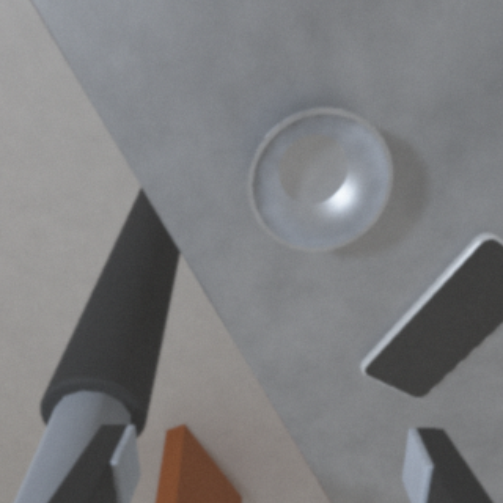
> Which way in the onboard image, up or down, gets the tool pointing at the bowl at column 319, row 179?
Up
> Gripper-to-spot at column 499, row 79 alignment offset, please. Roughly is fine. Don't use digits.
Five inches right / four inches up
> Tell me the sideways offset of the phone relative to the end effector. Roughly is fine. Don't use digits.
Six inches right
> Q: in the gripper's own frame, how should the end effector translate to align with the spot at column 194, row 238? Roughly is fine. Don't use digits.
Two inches left / zero inches up
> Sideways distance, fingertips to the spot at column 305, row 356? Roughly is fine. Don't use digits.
One inch right
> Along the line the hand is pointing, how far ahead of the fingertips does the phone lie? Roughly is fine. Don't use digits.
Ten inches
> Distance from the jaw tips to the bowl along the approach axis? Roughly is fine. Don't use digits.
Nine inches
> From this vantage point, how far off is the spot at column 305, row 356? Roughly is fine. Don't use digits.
Sixteen inches
